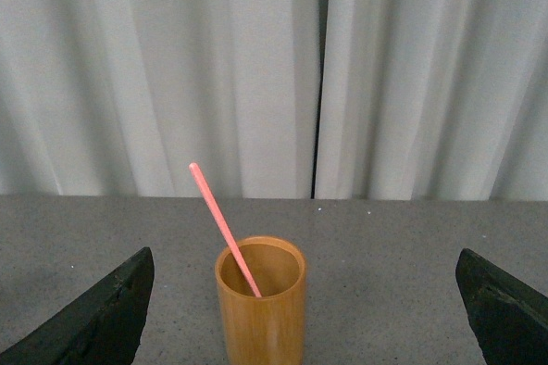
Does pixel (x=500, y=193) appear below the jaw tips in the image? no
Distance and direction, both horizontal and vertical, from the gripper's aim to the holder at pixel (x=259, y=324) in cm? 1.6 centimeters to the left, then 18.7 centimeters down
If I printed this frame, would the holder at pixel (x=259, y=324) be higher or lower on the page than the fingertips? lower
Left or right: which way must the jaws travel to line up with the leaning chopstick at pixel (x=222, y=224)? left
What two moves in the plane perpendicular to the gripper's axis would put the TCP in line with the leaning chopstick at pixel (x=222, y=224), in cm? 5.0 centimeters to the left, then 13.4 centimeters down
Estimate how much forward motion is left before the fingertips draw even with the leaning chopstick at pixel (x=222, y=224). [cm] 18.9 centimeters
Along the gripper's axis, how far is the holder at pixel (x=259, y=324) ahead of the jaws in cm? 12.5 centimeters
